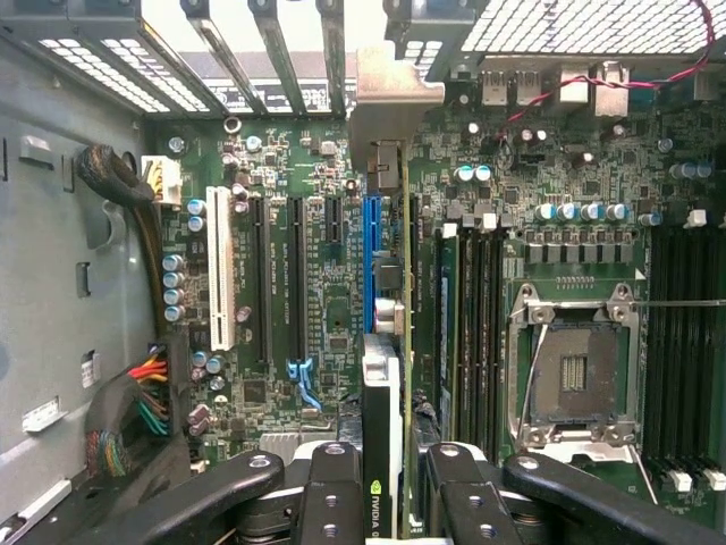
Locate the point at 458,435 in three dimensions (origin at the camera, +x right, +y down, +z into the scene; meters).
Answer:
(0.055, 0.089, 0.252)

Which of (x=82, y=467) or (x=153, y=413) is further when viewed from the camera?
(x=153, y=413)

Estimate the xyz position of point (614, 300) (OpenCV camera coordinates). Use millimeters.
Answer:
(143, 13, 251)

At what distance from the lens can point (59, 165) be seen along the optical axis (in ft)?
0.560

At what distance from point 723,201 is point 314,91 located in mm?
236

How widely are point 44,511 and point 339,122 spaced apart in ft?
0.693

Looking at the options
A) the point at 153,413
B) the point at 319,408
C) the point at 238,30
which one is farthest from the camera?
the point at 319,408

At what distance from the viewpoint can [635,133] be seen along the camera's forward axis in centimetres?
24.6

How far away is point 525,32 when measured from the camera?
185mm

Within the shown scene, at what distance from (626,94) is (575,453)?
191 millimetres

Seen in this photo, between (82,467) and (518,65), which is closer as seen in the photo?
(82,467)

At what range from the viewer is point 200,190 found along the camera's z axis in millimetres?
241

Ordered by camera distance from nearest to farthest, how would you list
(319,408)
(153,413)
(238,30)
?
(238,30) → (153,413) → (319,408)

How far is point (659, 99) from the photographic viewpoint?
24.2 cm

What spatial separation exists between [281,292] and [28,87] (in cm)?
13.9

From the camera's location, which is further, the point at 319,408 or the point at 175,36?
the point at 319,408

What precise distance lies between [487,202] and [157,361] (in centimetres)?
19.2

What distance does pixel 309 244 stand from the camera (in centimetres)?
24.6

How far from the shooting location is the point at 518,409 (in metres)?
0.254

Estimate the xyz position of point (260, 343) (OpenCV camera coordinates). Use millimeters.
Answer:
(-56, 36, 244)

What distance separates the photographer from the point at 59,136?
0.170 m

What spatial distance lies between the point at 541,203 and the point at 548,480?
7.30 inches

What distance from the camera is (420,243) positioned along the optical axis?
0.811 ft
